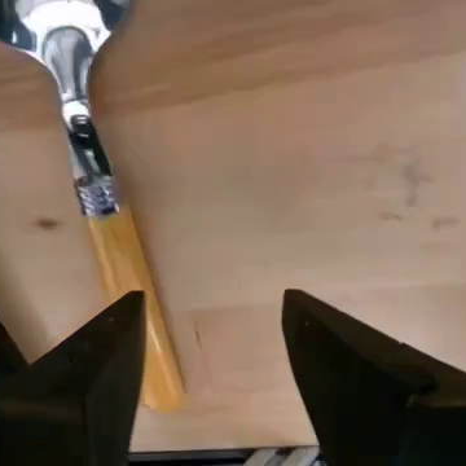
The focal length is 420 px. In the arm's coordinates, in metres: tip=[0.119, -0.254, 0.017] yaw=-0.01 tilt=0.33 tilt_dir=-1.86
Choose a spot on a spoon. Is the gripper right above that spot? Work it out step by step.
Spoon: pixel (96, 194)
Spot straight below the gripper: (215, 239)
Error right in the picture: about -0.034 m
Error up in the picture: about 0.020 m
Picture right, in the arm's axes = (cos(yaw), sin(yaw)) = (cos(-0.01), sin(-0.01)) = (1.000, -0.010)
Picture up, in the arm's axes = (-sin(yaw), cos(yaw)) = (0.010, 1.000)
Move = error right * picture right + error up * picture up = -0.034 * (1.000, -0.010) + 0.020 * (0.010, 1.000) = (-0.034, 0.020) m
New position = tip + move = (0.119, -0.254) + (-0.034, 0.020) = (0.085, -0.234) m
Distance to move = sqrt((-0.034)^2 + 0.020^2) = 0.039 m
Lined up (within 0.02 m)? 0.039 >= 0.02, so no
